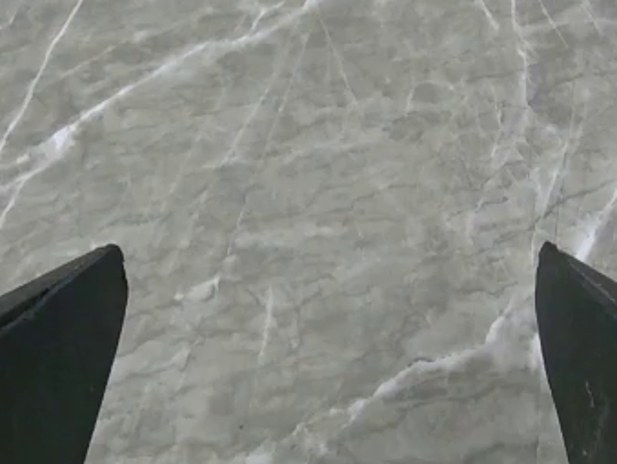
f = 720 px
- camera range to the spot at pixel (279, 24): 338 mm
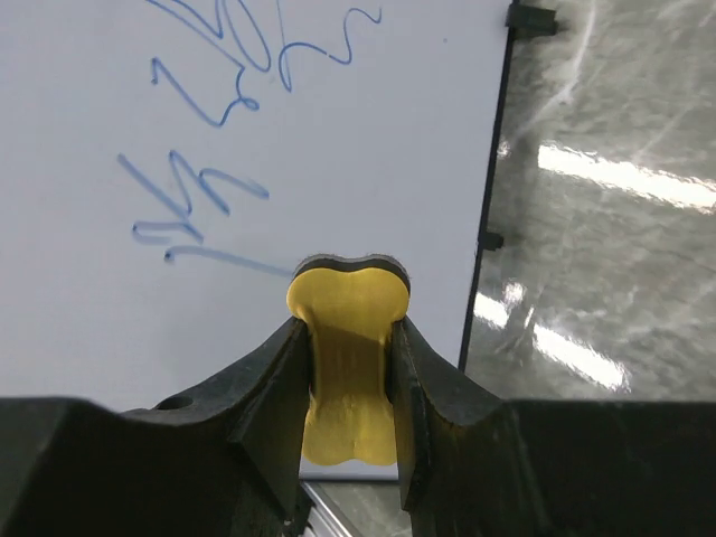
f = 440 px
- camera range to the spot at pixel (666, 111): 256 mm
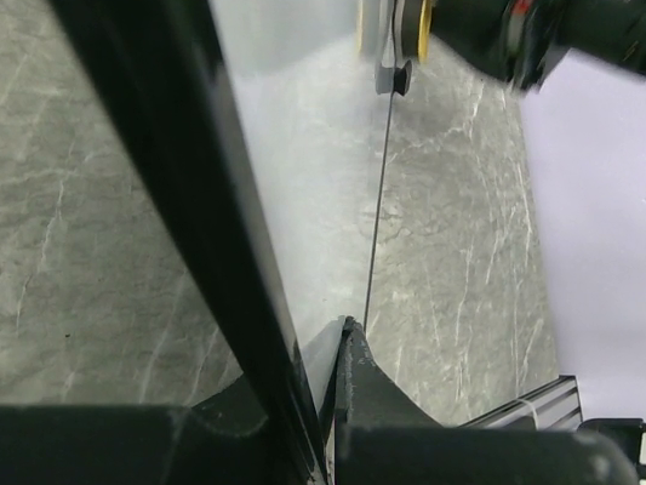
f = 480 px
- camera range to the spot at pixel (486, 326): 526 mm
